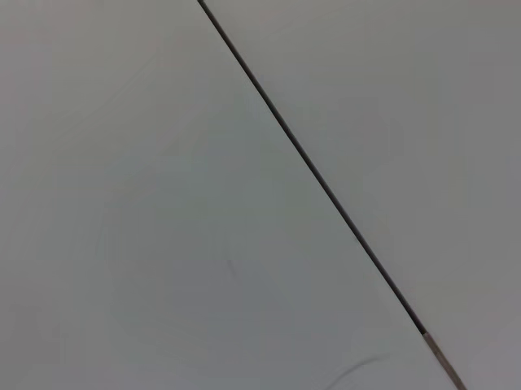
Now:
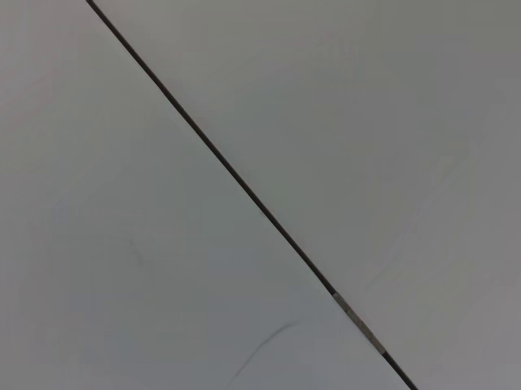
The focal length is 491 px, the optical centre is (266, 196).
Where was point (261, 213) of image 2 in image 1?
[356, 240]
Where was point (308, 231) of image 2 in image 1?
[403, 264]
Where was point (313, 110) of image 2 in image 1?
[419, 141]
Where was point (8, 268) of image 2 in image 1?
[110, 264]
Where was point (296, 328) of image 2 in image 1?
[382, 363]
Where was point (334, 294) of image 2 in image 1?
[425, 334]
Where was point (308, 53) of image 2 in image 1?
[421, 83]
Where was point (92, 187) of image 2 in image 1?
[195, 195]
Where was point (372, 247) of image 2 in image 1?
[470, 290]
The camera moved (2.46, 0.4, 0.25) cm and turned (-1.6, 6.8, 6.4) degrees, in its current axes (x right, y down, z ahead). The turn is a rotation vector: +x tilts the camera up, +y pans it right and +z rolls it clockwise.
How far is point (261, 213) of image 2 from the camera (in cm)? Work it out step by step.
In image 1: (356, 240)
Lens distortion: small
Corrected for the turn = (356, 240) rotated by (1.6, -6.8, -6.4) degrees = (300, 219)
Parallax in x = 300 − 261 = 39 px
Pixels from centre = 300 − 266 = 34 px
Depth = (focal length × move right − pixels from centre × move ahead) ÷ parallax = (491 × 2.46 − 34 × 0.25) ÷ 39 = (1207.86 − 8.5) ÷ 39 = 1199.36 ÷ 39 = 30.8 cm
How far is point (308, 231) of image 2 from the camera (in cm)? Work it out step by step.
In image 1: (403, 264)
Lens distortion: small
Corrected for the turn = (403, 264) rotated by (1.6, -6.8, -6.4) degrees = (347, 236)
Parallax in x = 347 − 308 = 39 px
Pixels from centre = 347 − 266 = 81 px
Depth = (focal length × move right − pixels from centre × move ahead) ÷ parallax = (491 × 2.46 − 81 × 0.25) ÷ 39 = (1207.86 − 20.25) ÷ 39 = 1187.61 ÷ 39 = 30.5 cm
